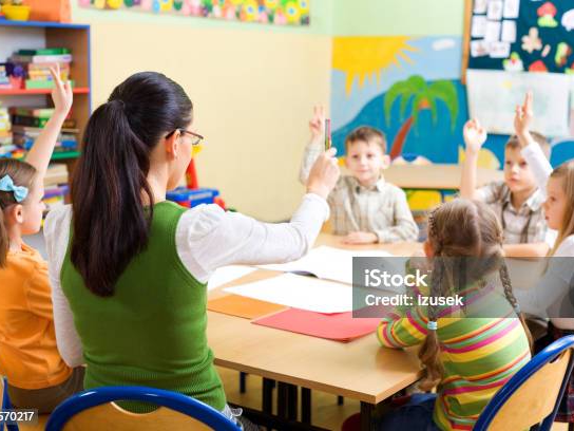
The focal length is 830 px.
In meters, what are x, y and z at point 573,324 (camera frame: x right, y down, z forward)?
(0.81, 0.31, 2.33)

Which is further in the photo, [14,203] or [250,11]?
[250,11]

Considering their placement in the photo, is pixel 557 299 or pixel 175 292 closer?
pixel 175 292

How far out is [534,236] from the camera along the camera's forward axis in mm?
3195

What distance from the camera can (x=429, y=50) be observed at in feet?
18.8

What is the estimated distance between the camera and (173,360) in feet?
5.06

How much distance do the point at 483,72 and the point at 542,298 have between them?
3406mm

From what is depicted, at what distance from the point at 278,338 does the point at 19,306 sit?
640mm

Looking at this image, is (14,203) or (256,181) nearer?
(14,203)

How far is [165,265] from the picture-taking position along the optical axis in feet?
4.87

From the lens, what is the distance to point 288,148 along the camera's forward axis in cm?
598

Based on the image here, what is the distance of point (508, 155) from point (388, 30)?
2837 mm

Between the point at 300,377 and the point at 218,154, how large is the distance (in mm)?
3732

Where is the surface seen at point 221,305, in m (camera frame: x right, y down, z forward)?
(-0.18, 0.24, 2.23)

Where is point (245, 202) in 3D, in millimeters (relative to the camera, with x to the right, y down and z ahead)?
(-286, -91, 5671)

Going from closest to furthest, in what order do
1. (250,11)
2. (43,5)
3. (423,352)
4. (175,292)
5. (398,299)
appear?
(175,292)
(423,352)
(398,299)
(43,5)
(250,11)

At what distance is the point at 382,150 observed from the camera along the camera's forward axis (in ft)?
11.6

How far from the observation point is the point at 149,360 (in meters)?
1.54

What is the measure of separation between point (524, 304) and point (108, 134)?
1.38m

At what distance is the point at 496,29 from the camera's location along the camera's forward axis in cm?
545

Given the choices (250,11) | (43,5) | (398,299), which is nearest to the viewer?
(398,299)

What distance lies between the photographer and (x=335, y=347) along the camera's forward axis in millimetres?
1923

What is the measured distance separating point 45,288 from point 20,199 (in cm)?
25
